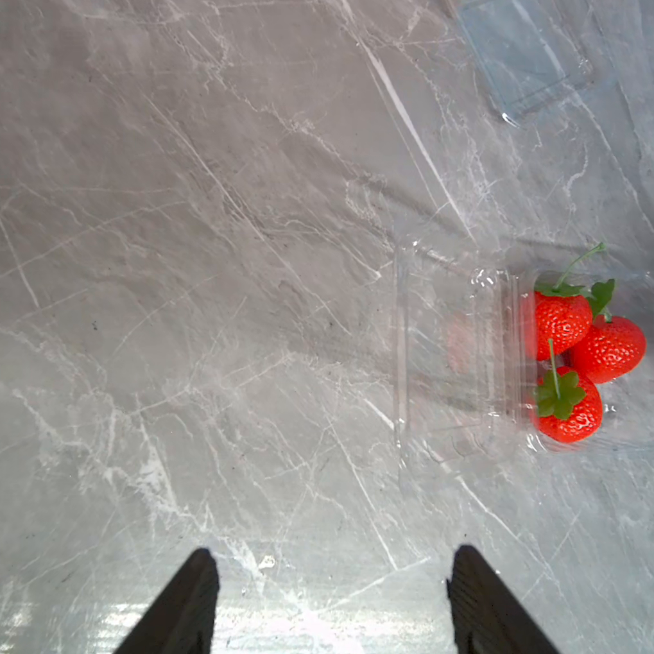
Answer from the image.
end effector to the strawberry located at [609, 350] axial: 15.7 centimeters.
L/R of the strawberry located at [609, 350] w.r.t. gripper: Right.
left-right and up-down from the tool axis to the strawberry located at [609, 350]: Right by 15.8 centimeters and down by 3.8 centimeters.
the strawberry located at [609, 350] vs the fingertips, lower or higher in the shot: Higher.
